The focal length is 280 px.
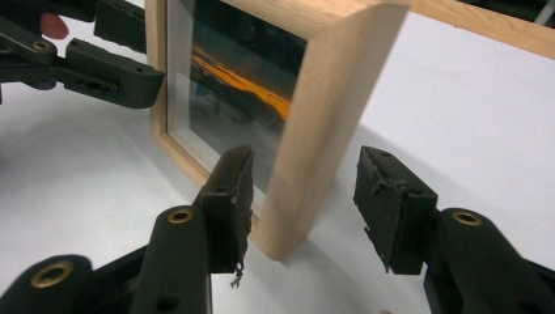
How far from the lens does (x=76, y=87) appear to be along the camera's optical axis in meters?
0.125

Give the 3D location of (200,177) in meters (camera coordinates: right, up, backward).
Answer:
(-0.044, -0.011, -0.165)

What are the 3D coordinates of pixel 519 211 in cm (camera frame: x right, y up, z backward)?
(13.6, -3.0, -15.8)

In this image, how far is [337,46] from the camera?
85 millimetres

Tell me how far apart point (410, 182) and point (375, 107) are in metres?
0.149

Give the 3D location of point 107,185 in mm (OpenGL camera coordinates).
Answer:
(-110, -18, -185)

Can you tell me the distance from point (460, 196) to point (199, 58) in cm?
16.5

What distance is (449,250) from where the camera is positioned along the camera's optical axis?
60mm

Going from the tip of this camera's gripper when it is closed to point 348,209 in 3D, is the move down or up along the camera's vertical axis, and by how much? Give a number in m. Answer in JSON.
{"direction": "down", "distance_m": 0.022}

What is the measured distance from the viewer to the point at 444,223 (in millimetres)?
65

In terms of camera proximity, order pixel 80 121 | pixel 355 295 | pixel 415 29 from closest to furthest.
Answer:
pixel 355 295 < pixel 80 121 < pixel 415 29

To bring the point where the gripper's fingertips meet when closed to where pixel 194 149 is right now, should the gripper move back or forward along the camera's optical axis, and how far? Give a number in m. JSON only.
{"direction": "forward", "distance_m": 0.057}

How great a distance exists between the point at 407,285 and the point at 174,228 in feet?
0.408

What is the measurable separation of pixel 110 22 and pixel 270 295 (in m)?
0.175

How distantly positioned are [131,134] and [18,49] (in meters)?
0.103

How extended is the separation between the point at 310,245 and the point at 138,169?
12.5 centimetres

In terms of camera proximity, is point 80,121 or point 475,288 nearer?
point 475,288

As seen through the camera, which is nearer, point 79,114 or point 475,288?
point 475,288

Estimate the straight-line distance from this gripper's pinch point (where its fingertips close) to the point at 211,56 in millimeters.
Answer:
74

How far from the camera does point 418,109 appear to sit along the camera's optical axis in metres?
0.210

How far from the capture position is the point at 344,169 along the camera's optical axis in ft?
0.595

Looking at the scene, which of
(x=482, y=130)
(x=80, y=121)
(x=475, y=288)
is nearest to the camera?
(x=475, y=288)

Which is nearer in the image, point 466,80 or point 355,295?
point 355,295

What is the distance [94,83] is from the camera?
120 mm

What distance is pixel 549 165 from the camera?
6.91 inches

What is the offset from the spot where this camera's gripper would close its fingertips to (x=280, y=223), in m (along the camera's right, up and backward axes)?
(-0.007, -0.021, -0.013)

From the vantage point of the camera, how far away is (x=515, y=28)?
0.298 meters
